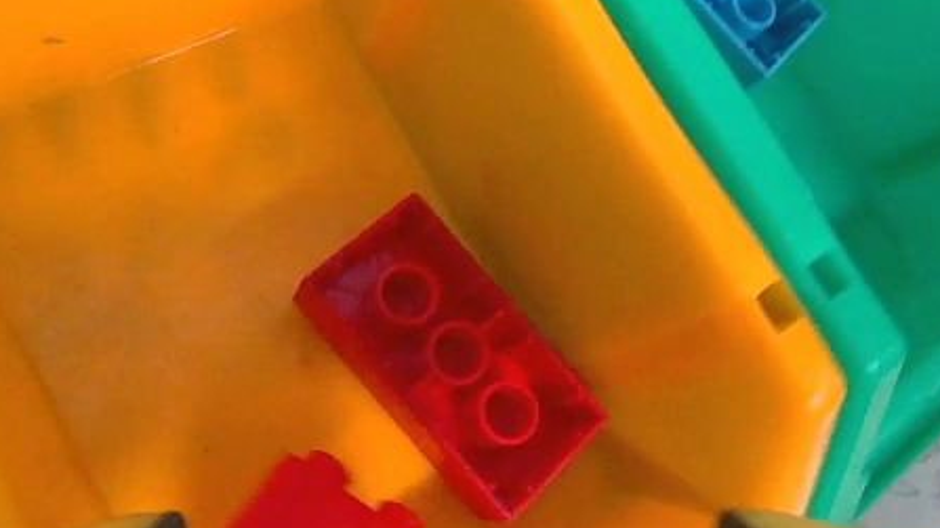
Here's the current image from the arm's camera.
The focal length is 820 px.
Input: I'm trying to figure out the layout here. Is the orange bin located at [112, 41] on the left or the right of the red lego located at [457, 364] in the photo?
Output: Left
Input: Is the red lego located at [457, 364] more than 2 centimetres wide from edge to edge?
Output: Yep
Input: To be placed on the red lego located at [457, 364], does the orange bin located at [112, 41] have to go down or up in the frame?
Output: Down
